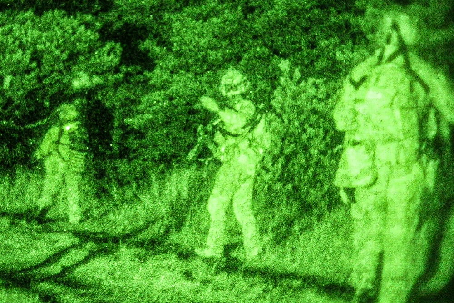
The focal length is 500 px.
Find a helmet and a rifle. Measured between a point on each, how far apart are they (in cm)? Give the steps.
Helmet: at (233, 83), depth ≈ 470.3 cm
Rifle: at (204, 140), depth ≈ 469.6 cm
Difference across the image ≈ 60.1 cm
Depth difference = 470.3 - 469.6 = 0.7 cm
Total distance = √(difference across the image² + depth difference²) = √(60.1² + 0.7²) = 60.1 cm
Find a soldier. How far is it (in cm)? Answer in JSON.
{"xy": [235, 166], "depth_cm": 472.6}
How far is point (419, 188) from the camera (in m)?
5.025
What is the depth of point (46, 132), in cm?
471.5
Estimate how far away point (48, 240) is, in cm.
482.9
